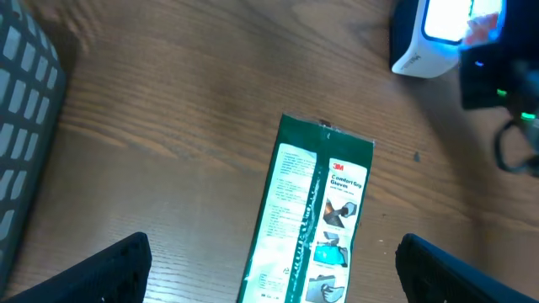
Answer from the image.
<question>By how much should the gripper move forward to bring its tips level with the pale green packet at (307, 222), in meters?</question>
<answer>Close to 0.204m.</answer>
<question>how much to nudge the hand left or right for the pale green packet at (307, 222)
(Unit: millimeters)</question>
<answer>47mm right.</answer>
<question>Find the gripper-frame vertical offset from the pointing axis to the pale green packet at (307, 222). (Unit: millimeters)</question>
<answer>The gripper should go 163mm down.</answer>
